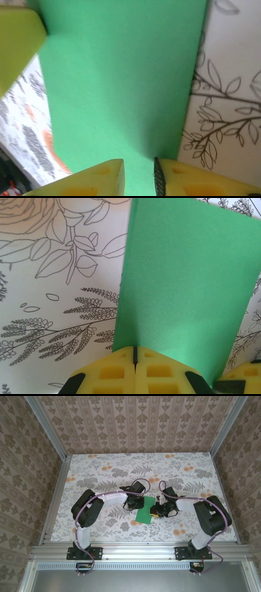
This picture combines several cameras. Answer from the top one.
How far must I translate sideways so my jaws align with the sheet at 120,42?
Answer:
Left: 0.3 in.
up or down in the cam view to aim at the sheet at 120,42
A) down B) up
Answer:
B)
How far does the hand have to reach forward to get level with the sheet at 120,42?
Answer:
0.3 in.
